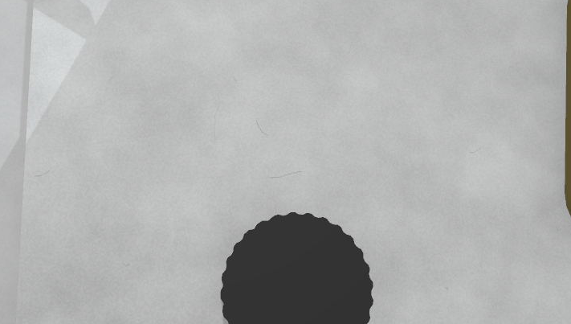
Q1. How far is the cap seen at <296, 284> from where the picture was taken?
A1. About 147 millimeters from the camera.

Q2. Depth reading at point <74, 56>?
A2. It's roughly 166 millimeters from the lens.

Q3. Could you estimate how far point <139, 223> is from the camera?
A3. Close to 156 millimeters.

Q4. Farther one, point <566, 104> or point <124, 99>?
A4. Point <566, 104>, I'd say.

